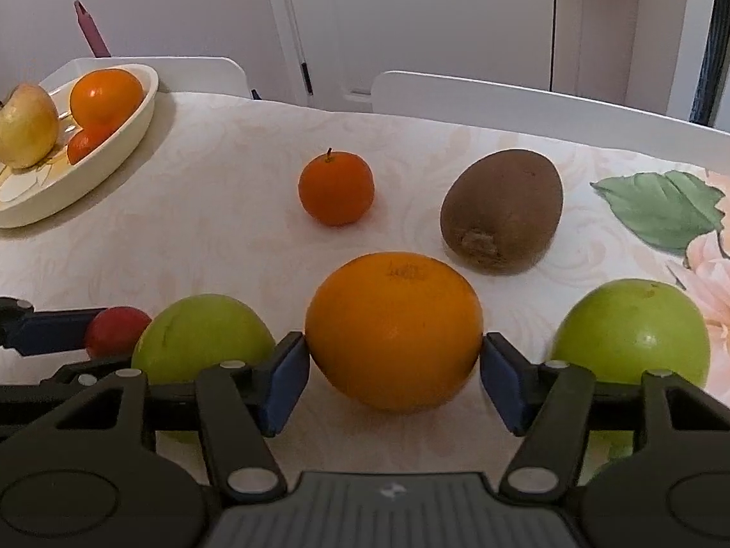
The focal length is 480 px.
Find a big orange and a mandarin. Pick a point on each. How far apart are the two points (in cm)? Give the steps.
Big orange: pixel (393, 330), depth ≈ 11.8 cm
Mandarin: pixel (335, 187), depth ≈ 21.7 cm
Offset in the image plane ≈ 5.2 cm
Depth offset = 21.7 − 11.8 = 9.9 cm
Straight-line distance = √(offset in the image plane² + depth offset²) = √(5.2² + 9.9²) = 11.2 cm
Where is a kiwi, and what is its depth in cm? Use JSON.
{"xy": [502, 212], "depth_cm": 18.2}
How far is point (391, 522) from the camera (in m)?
0.050
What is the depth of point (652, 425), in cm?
6.6
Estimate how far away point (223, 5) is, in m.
1.119
